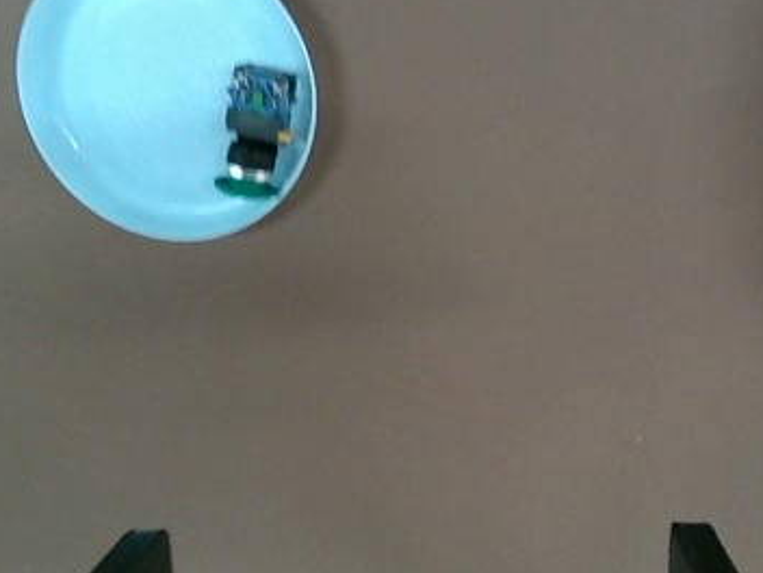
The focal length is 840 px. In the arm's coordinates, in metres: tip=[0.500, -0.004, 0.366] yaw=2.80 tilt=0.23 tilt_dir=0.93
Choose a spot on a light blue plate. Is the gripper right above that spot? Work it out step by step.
Light blue plate: pixel (137, 29)
Going straight down, the gripper lands at: (504, 139)
Error right in the image ≈ -0.225 m
Error up in the image ≈ 0.070 m
Image right, in the arm's axes = (cos(yaw), sin(yaw)) = (cos(2.80), sin(2.80)) = (-0.942, 0.335)
Image up, in the arm's axes = (-sin(yaw), cos(yaw)) = (-0.335, -0.942)
Move = error right · image right + error up · image up = -0.225 · (-0.942, 0.335) + 0.070 · (-0.335, -0.942) = (0.189, -0.141) m
New position = tip + move = (0.500, -0.004) + (0.189, -0.141) = (0.689, -0.145) m
Distance to move = √(0.189² + (-0.141)²) = 0.236 m
Lined up (within 0.02 m)? 0.236 ≥ 0.02, so no
